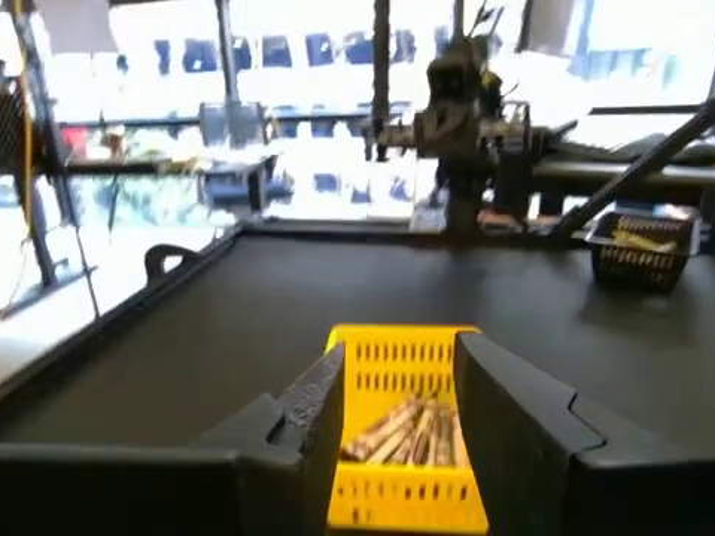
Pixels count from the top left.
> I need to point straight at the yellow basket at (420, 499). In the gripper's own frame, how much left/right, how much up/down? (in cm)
Right 3.0 centimeters and down 15.2 centimeters
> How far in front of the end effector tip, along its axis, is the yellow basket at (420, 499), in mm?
Around 109 millimeters
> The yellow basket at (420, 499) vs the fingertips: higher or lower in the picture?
Lower
